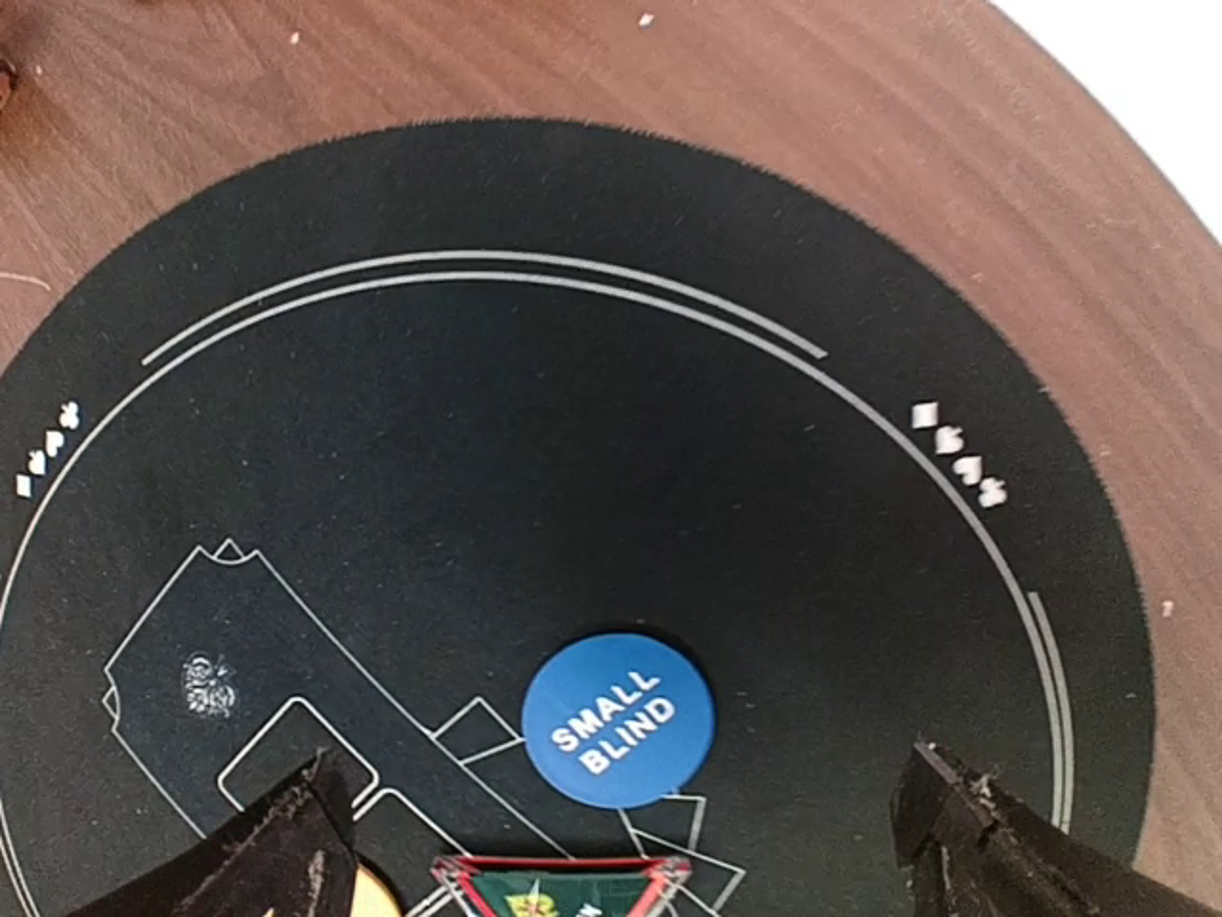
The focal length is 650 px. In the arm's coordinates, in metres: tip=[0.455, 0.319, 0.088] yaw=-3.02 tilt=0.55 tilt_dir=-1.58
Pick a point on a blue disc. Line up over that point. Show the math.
Blue disc: at (617, 711)
Going straight down, the gripper lands at: (610, 702)
Gap right in the image ~ 0.002 m
Gap up in the image ~ -0.003 m
Image right, in the arm's axes = (cos(yaw), sin(yaw)) = (cos(-3.02), sin(-3.02)) = (-0.993, -0.121)
Image up, in the arm's axes = (-sin(yaw), cos(yaw)) = (0.121, -0.993)
Move = gap right * image right + gap up * image up = 0.002 * (-0.993, -0.121) + (-0.003) * (0.121, -0.993) = (-0.002, 0.003) m
Goal = tip + move = (0.455, 0.319) + (-0.002, 0.003) = (0.453, 0.322) m
Length of the move = sqrt((-0.002)**2 + 0.003**2) = 0.004 m
Lined up to begin with (within 0.02 m)? 0.004 < 0.02, so yes
